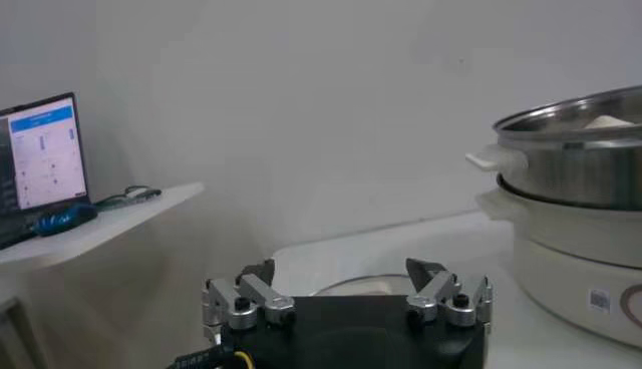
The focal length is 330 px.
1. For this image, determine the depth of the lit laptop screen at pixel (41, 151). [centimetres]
About 71.0 cm.
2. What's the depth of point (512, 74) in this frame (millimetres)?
About 665 mm from the camera.
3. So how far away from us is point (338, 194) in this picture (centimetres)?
Roughly 76.1 cm.
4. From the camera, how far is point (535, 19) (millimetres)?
Approximately 636 mm.
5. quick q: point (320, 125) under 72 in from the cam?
Yes
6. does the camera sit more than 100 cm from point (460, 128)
No
